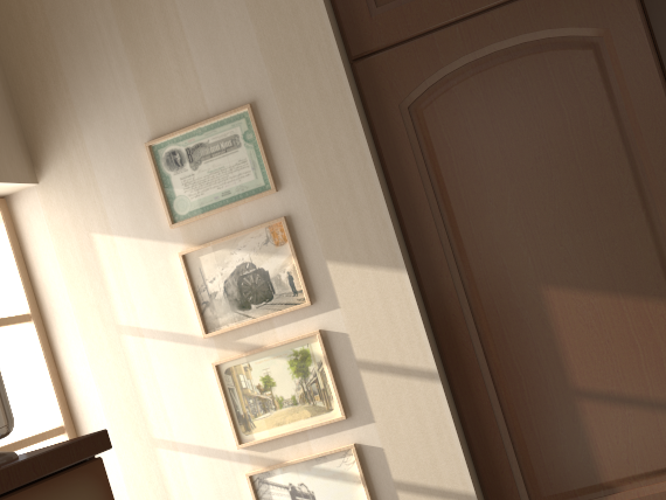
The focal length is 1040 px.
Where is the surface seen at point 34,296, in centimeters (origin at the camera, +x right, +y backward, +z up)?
(-69, -247, -11)

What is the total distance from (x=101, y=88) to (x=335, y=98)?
1.84 feet

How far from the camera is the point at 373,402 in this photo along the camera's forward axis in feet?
7.22

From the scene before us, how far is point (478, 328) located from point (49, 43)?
117cm

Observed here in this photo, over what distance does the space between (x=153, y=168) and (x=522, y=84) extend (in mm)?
835

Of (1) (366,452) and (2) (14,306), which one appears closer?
(1) (366,452)

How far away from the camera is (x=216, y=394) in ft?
7.62

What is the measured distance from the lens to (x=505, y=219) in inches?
83.7

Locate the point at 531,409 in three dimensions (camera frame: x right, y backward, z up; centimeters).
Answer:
(41, -212, -33)

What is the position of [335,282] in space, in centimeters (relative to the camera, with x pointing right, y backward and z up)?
(1, -222, -7)

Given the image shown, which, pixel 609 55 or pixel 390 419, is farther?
pixel 390 419

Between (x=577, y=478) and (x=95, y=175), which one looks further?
(x=95, y=175)

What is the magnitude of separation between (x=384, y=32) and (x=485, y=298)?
0.60 m

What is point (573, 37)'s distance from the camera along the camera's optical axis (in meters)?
2.07

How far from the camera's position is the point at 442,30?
2154mm

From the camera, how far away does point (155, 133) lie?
7.71ft

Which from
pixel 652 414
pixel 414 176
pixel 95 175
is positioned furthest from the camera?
pixel 95 175

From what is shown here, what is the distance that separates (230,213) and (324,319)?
0.31m

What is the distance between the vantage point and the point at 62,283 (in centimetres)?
244

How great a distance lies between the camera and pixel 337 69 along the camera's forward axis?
2197 mm

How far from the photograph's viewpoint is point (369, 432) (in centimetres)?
220

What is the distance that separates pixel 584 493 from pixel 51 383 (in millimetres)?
1223

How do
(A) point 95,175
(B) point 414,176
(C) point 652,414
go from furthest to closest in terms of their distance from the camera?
(A) point 95,175 > (B) point 414,176 > (C) point 652,414
